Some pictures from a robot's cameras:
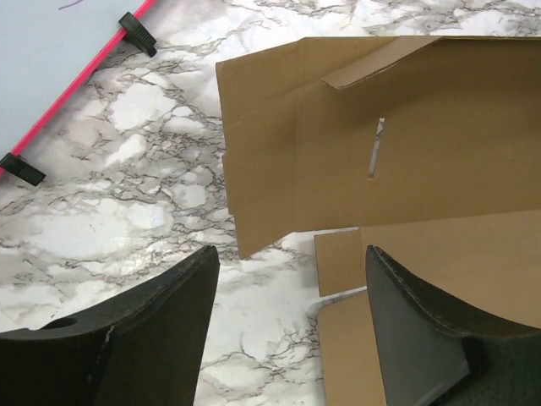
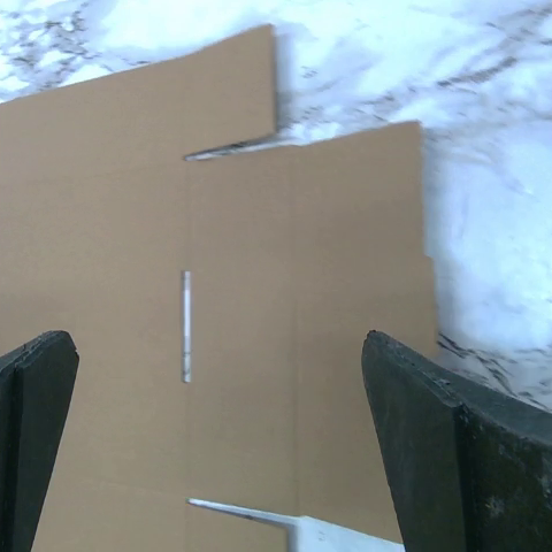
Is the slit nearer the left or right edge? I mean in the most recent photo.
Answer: Left.
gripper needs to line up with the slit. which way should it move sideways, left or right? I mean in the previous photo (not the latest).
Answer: Right.
